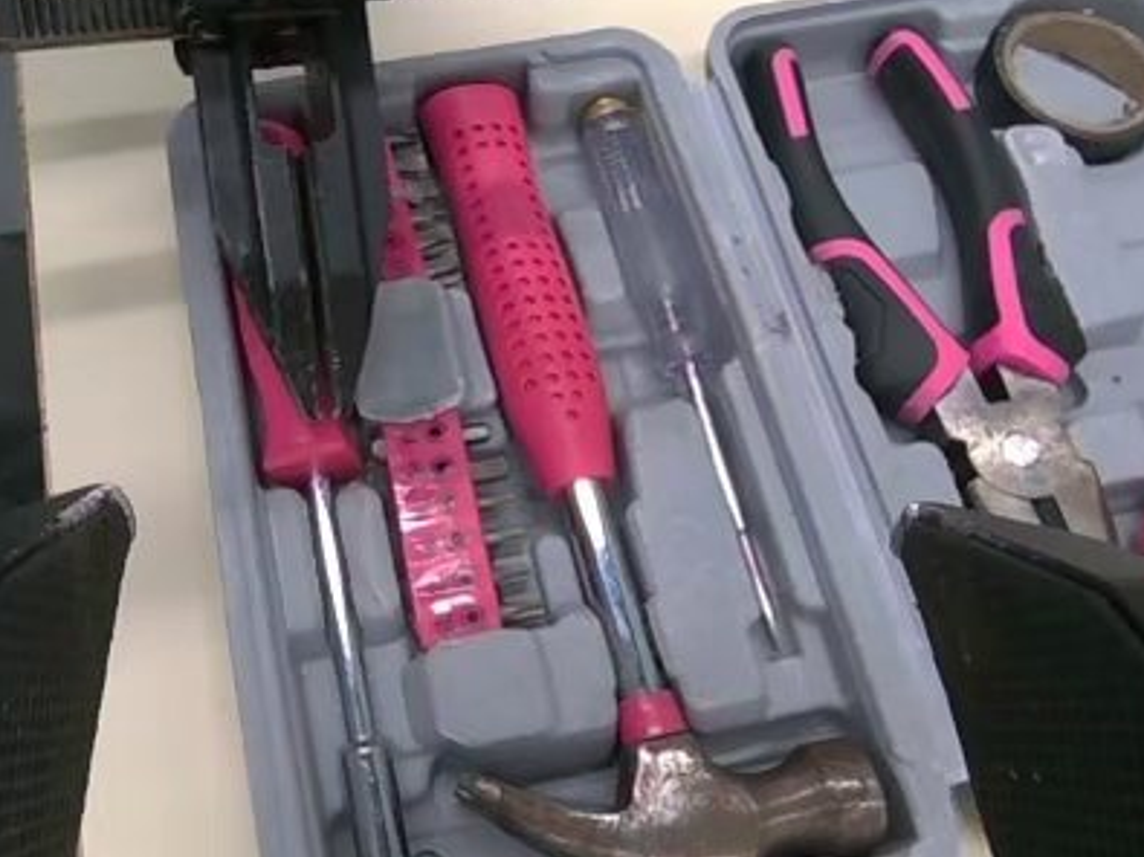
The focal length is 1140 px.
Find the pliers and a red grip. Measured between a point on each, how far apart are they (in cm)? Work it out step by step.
Pliers: pixel (986, 400), depth ≈ 24.0 cm
Red grip: pixel (528, 299), depth ≈ 23.9 cm
Gap across the image ≈ 10.0 cm
Depth gap = 24.0 − 23.9 = 0.1 cm
Distance = √(gap across the image² + depth gap²) = √(10.0² + 0.1²) = 10.0 cm
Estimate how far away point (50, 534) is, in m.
0.084
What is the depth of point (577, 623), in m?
0.215
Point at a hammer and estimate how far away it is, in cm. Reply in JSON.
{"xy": [696, 826], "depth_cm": 19.7}
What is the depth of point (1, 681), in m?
0.072
